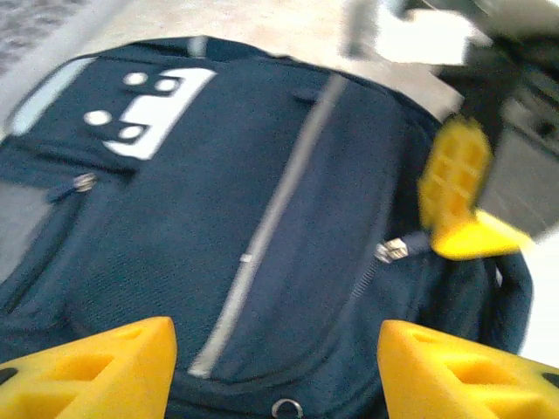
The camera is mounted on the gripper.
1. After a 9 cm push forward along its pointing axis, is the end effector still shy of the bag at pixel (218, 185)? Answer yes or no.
yes
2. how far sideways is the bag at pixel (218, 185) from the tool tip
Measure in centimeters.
3.5 cm left.
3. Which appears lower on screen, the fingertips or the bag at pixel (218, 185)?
The fingertips.
